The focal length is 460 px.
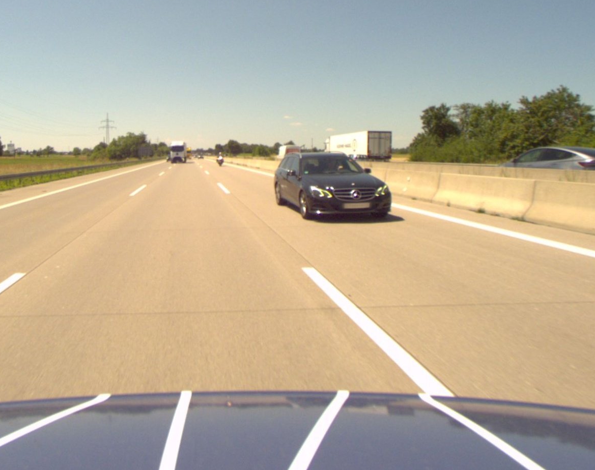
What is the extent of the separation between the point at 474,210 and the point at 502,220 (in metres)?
1.04

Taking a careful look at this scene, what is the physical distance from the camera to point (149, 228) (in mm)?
9997

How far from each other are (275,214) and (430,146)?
53.8 meters

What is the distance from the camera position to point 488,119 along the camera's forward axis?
181ft

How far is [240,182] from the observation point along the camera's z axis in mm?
24104

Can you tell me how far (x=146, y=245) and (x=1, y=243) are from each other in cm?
301

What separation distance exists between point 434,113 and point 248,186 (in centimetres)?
5260

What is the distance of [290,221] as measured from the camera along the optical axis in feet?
36.8

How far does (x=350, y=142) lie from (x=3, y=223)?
50095mm

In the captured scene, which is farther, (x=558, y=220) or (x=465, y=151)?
(x=465, y=151)

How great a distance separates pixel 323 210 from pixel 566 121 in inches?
2148

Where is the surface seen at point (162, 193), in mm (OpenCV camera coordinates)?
(-5699, -1673, 18546)

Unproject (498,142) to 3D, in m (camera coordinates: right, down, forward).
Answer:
(22.01, -11.10, 59.39)

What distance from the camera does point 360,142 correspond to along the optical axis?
54788 millimetres

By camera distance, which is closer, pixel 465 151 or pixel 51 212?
pixel 51 212

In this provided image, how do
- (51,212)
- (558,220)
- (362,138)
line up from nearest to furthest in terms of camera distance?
1. (558,220)
2. (51,212)
3. (362,138)

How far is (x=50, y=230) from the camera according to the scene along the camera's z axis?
958 centimetres

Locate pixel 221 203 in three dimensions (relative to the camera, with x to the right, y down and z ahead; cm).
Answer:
(-254, -101, 1483)

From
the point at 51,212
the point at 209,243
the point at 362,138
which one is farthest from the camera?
the point at 362,138

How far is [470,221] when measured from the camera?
11333mm

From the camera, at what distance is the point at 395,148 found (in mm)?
50895

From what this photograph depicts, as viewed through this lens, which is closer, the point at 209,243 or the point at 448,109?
the point at 209,243

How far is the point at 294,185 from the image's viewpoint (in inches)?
529
